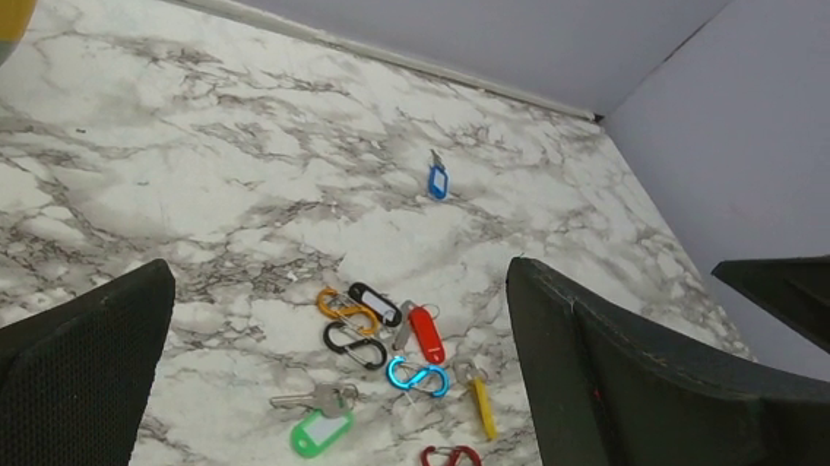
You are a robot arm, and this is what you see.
Query: In a left-right mirrored copy of the photo, which side of the red carabiner near (455, 452) is the green tag near (311, 437) on, left or right?
Result: right
Query: Pushing the red carabiner near (455, 452) away from the green tag near (311, 437): right or left, camera view?
Result: right
